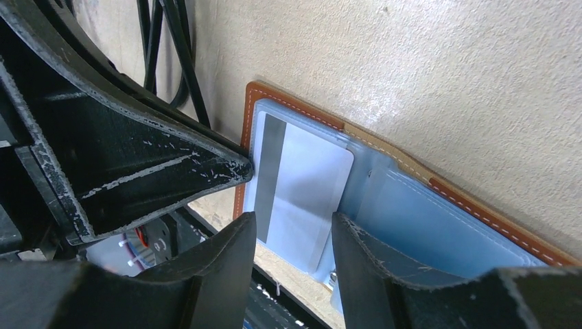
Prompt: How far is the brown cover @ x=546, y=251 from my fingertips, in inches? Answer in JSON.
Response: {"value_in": 3.9}

